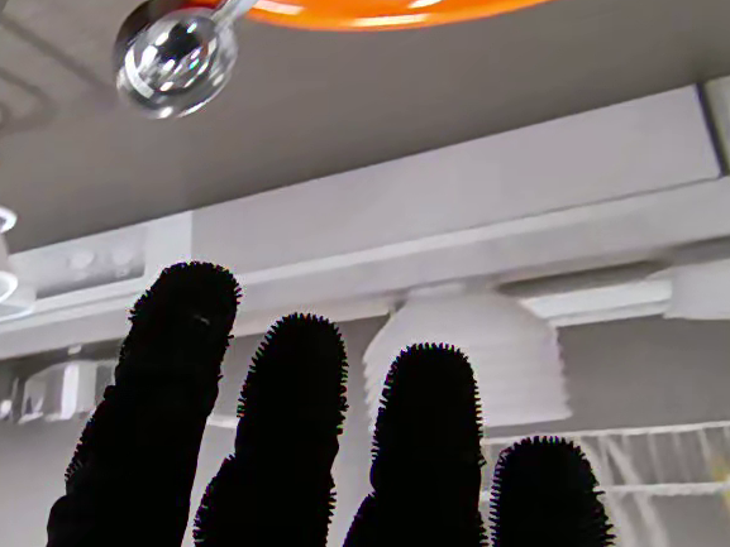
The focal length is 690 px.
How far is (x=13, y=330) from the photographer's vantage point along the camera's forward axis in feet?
1.686

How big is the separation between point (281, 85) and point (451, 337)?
17.6 cm

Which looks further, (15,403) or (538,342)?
(15,403)

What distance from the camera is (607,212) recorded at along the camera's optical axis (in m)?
0.419

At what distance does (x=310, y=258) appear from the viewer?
0.460m

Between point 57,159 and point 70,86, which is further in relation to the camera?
point 57,159

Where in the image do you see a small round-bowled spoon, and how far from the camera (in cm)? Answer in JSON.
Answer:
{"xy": [179, 53], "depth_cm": 17.3}

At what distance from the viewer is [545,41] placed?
0.345 meters

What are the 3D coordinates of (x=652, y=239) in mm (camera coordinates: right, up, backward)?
(145, 18, -409)

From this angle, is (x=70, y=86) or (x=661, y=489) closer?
(x=70, y=86)

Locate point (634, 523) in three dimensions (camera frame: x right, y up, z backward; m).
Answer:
(0.130, -0.125, -0.383)

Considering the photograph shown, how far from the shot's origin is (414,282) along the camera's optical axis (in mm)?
435

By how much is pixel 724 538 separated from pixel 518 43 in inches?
9.97

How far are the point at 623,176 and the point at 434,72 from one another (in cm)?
13.3

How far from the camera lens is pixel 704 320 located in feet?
1.289

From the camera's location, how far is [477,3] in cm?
19.4

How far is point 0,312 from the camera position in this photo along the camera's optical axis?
52.4cm

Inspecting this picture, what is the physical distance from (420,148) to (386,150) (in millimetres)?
21
